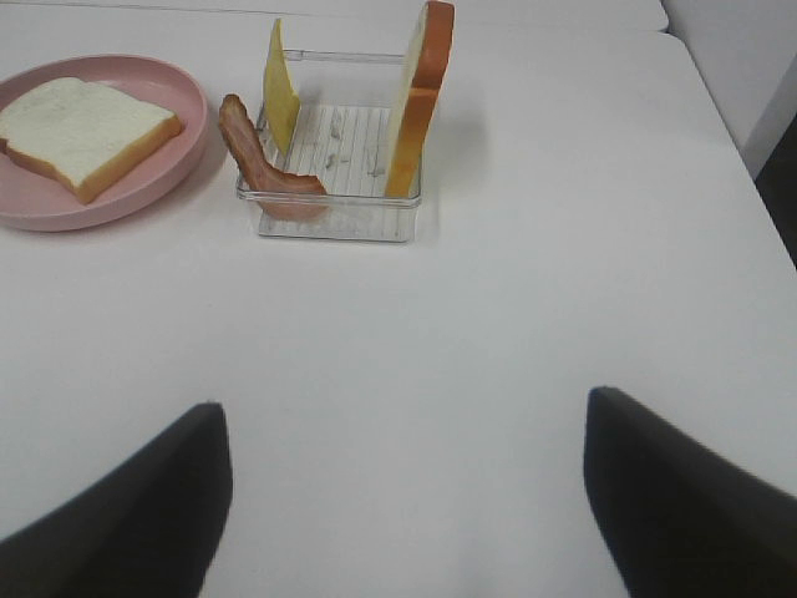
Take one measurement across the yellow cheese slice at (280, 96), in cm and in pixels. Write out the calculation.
Actual size ≈ 9.6 cm
Edges: (272, 30), (288, 149)
Size in pixels = sqrt((288 - 272)^2 + (149 - 30)^2) = 120 px
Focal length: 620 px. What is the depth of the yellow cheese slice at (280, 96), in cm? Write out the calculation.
Distance from the camera = focal length * actual size / size in pixels = 620 * 9.6 / 120 = 49.6 cm
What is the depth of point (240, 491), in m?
0.352
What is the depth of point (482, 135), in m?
0.562
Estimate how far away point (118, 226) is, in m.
0.483
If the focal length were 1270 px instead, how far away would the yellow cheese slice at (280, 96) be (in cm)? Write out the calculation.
Distance from the camera = focal length * actual size / size in pixels = 1270 * 9.6 / 120 = 101.6 cm
